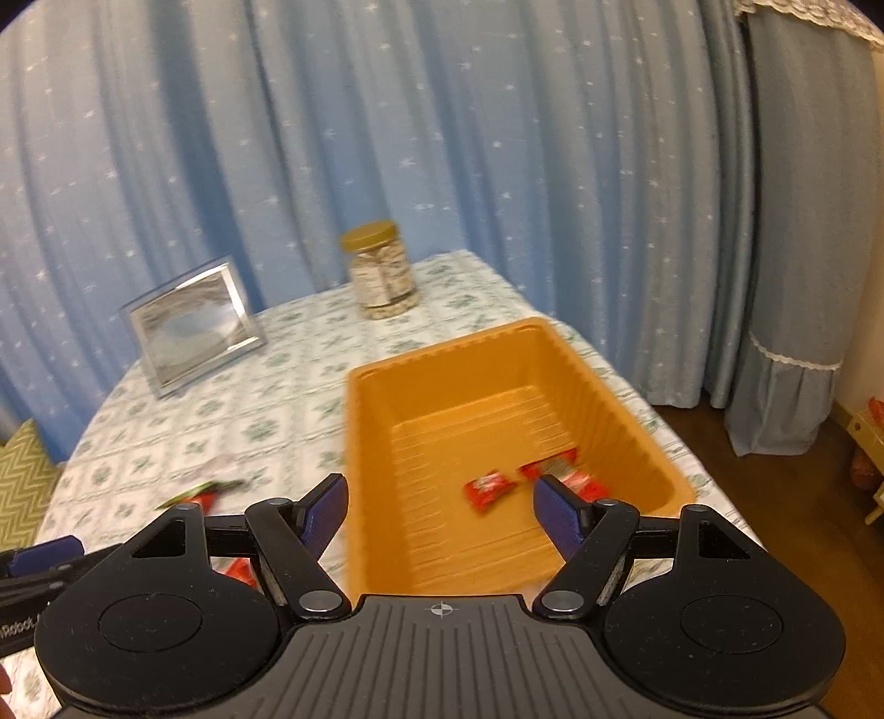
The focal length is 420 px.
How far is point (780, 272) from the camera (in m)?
0.813
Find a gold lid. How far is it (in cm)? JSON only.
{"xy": [369, 235], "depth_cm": 60.1}
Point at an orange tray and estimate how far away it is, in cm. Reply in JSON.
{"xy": [504, 397], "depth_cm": 43.6}
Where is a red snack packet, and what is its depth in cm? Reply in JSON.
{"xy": [483, 490], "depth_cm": 32.1}
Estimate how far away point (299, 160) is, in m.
0.719
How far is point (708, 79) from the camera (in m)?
0.710
